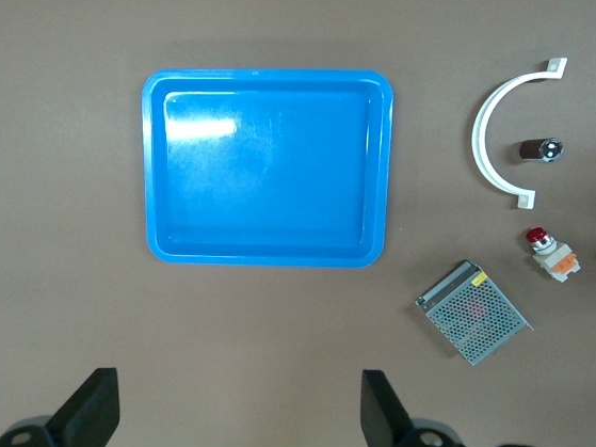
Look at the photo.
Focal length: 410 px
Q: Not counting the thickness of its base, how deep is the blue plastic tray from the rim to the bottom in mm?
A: 25 mm
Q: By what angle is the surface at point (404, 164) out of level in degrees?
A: 0°
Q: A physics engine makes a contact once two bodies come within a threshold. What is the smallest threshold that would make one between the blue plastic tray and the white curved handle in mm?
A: 114 mm
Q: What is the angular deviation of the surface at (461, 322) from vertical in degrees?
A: 87°
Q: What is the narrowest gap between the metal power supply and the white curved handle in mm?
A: 98 mm
